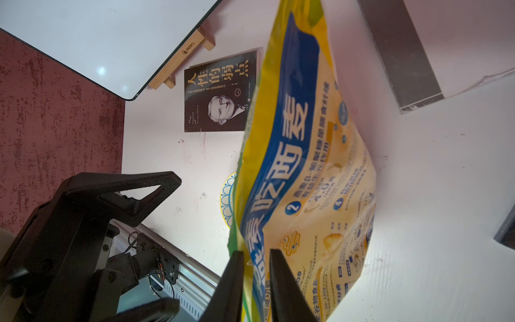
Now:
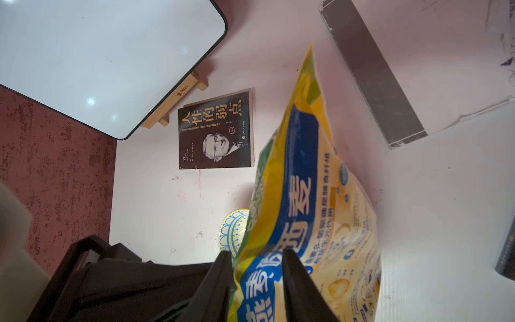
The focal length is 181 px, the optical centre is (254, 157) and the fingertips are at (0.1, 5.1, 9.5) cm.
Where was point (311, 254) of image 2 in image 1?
[301, 185]
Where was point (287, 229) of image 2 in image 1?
[282, 149]
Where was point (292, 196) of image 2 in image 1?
[286, 116]
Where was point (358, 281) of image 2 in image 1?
[349, 234]
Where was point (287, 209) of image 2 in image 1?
[281, 127]
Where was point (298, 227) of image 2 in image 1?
[292, 151]
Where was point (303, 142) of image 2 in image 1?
[302, 64]
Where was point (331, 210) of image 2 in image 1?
[327, 145]
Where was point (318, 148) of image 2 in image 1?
[317, 75]
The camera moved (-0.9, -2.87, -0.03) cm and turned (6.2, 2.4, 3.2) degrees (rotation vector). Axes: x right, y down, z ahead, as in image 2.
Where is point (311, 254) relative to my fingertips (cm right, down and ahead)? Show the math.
Same point in image 1: (301, 185)
Lens distortion: small, but non-square pixels can throw off triangulation
Depth ~ 10.9 cm
Right of the camera ~ 3.4 cm
Down from the camera ~ 5.4 cm
From the fingertips = (right, down, depth) - fingertips = (3.4, 5.4, 10.9) - (0.1, 5.1, 9.5) = (3.3, 0.3, 1.4) cm
Between the fingers? maybe
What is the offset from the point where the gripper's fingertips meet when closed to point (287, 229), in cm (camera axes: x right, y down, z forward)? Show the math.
Same point in image 1: (282, 149)
Lens distortion: small, but non-square pixels can throw off triangulation
Depth ~ 9.2 cm
Right of the camera ~ 1.7 cm
Down from the camera ~ 3.4 cm
From the fingertips = (right, down, depth) - fingertips = (1.7, 3.4, 9.2) - (0.1, 5.1, 9.5) = (1.6, -1.7, -0.3) cm
Between the fingers? maybe
